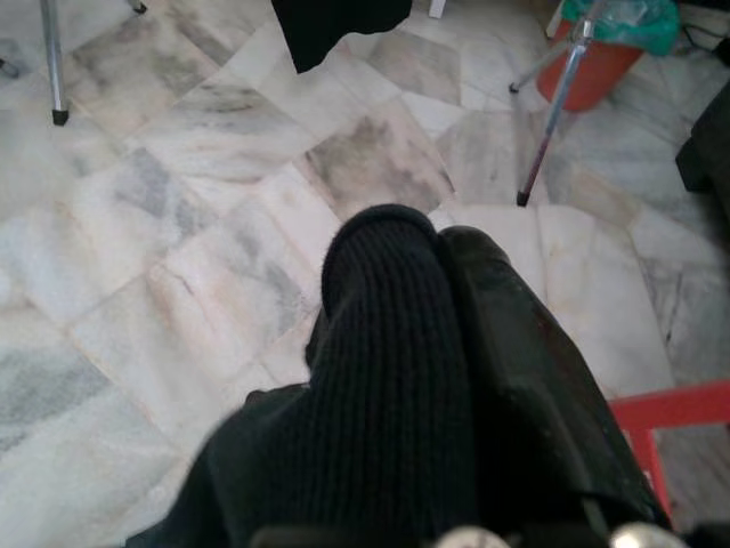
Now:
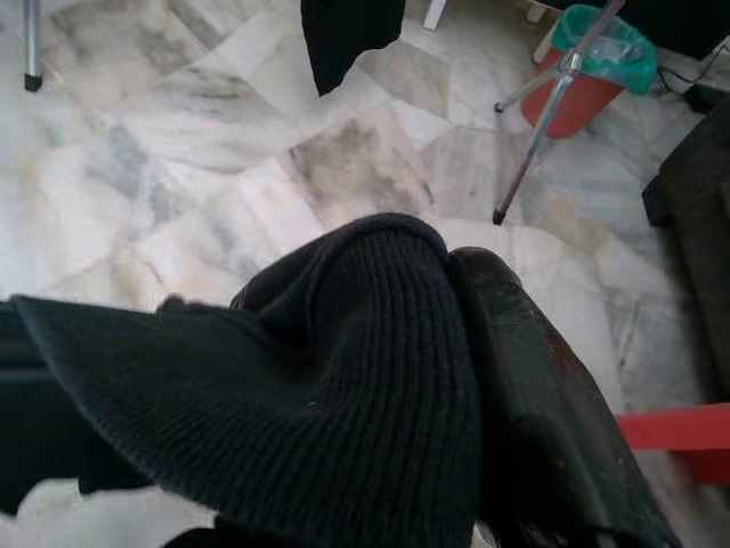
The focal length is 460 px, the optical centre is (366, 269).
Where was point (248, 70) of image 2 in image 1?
[258, 80]
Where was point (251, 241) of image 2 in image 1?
[275, 246]
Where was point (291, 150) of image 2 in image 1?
[307, 153]
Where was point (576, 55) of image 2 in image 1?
[587, 22]
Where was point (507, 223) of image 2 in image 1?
[531, 203]
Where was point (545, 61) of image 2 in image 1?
[558, 33]
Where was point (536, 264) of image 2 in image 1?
[566, 242]
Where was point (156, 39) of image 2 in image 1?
[170, 62]
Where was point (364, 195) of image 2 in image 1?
[383, 191]
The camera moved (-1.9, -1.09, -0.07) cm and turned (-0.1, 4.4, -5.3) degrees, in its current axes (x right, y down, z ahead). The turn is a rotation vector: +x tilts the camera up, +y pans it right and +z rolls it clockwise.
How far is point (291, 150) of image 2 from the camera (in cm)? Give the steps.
Match in image 1: (307, 153)
Lens distortion: small
Corrected for the turn = (307, 153) rotated by (0.1, -4.4, 5.3) degrees = (282, 144)
Shift in x = 282 - 291 = -9 px, too small to triangulate
Estimated depth ≈ 97.6 cm
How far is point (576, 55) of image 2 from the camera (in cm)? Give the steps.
Match in image 1: (587, 22)
Lens distortion: small
Corrected for the turn = (587, 22) rotated by (0.1, -4.4, 5.3) degrees = (566, 49)
Shift in x = 566 - 576 = -10 px
Pixels from centre = 566 - 366 = 200 px
Depth = (focal length × move right - pixels from centre × move ahead) / shift = (460 × (-1.9) - 200 × (-0.07)) / (-10) = (-874 - (-14)) / (-10) = -860 / (-10) = 86.0 cm
